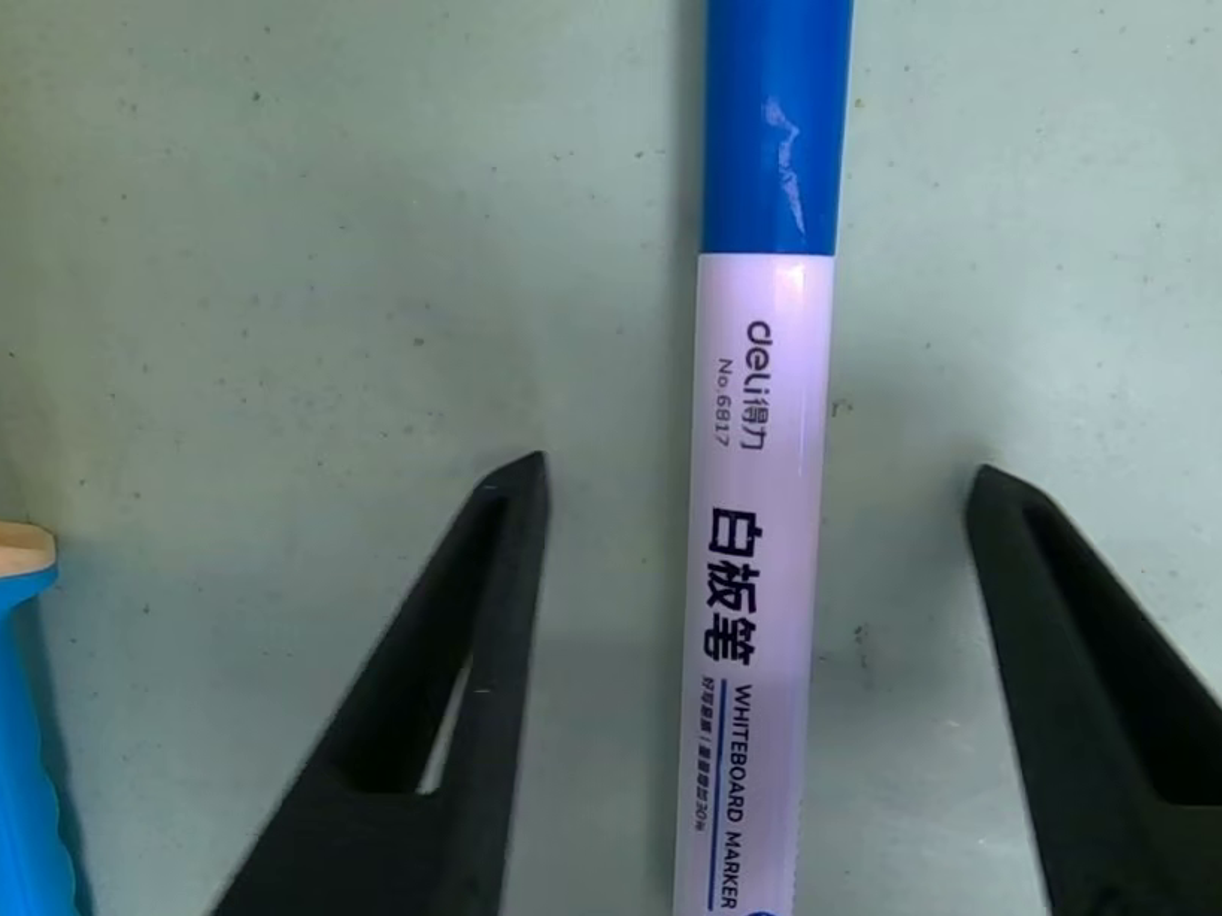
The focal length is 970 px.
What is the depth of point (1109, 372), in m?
0.12
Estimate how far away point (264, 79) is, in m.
0.11
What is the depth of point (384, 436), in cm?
11.6
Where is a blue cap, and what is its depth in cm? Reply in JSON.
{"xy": [787, 161], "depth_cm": 10.1}
